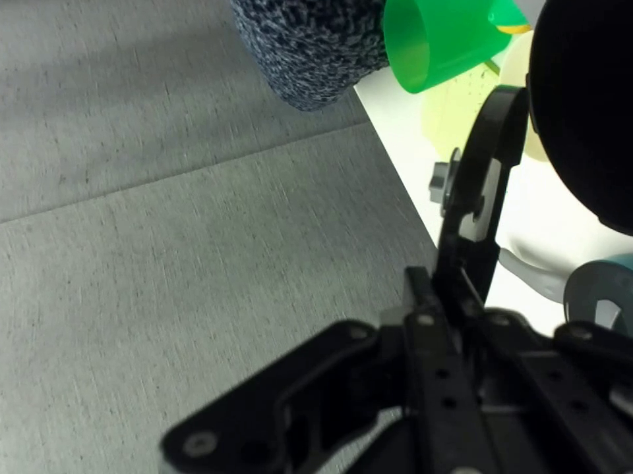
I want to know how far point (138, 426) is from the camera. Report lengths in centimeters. 80.7
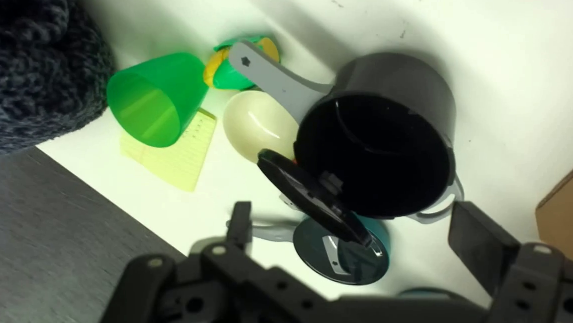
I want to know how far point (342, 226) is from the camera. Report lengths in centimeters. 27.6
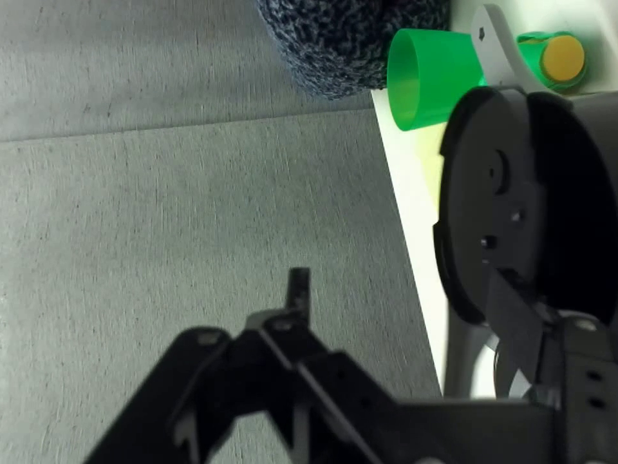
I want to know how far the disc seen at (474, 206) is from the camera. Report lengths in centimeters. 20.0
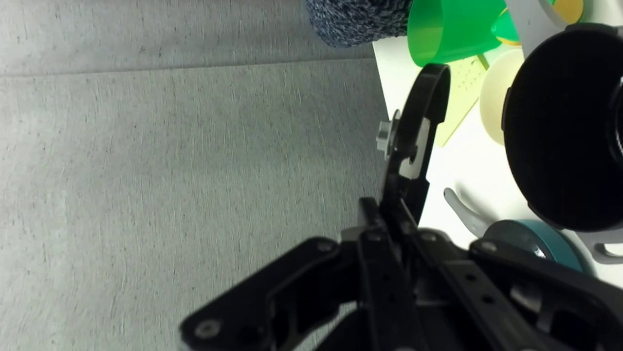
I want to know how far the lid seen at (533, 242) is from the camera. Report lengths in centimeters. 31.8
